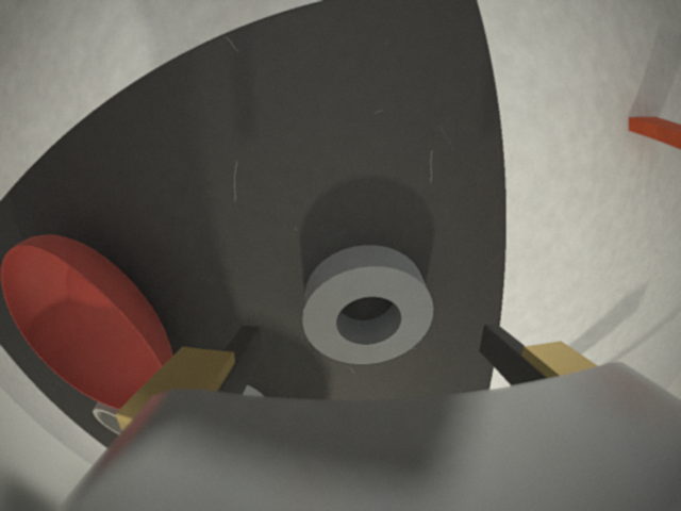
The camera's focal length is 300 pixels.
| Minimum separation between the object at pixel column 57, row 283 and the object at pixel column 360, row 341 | 7 centimetres |
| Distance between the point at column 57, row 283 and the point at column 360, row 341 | 20 centimetres |
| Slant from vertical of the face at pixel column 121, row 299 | 4 deg |
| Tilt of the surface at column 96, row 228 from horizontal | 0 deg |
